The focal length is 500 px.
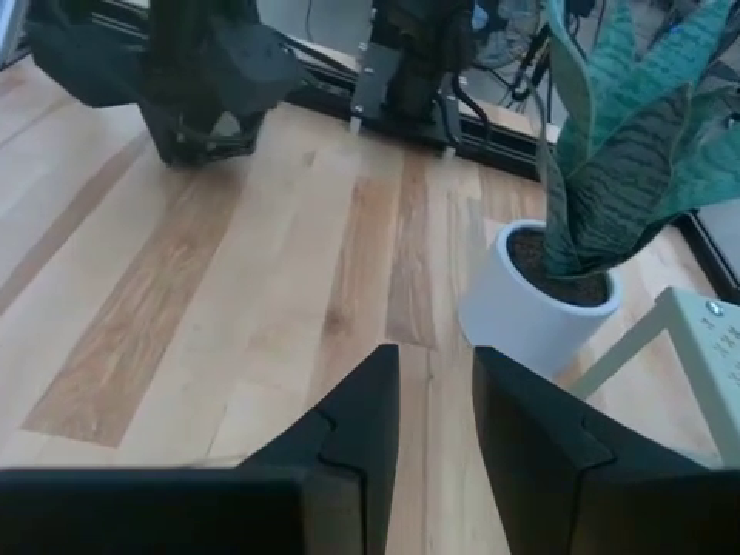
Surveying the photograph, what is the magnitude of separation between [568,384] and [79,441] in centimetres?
31.4

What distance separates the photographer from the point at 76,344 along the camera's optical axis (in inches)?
11.32

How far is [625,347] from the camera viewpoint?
266mm

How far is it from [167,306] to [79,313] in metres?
0.05

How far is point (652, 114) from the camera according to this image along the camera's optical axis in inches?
8.14

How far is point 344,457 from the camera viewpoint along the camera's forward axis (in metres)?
0.06

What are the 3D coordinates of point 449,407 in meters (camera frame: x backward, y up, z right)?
(-0.325, -0.085, 0.052)

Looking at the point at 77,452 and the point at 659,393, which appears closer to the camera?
the point at 77,452

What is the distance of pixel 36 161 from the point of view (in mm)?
383

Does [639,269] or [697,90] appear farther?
[639,269]

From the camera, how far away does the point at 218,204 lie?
40.3 centimetres

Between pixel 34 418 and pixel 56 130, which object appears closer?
pixel 34 418

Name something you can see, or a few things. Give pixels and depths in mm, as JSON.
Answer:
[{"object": "plant", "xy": [620, 154], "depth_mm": 233}]

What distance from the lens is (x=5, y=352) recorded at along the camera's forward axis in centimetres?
27.4

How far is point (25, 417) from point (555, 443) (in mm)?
276

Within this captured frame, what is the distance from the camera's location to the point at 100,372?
280 mm

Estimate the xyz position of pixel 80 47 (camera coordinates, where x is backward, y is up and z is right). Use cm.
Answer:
(-30.3, 13.7, -17.1)

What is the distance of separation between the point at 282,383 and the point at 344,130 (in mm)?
327
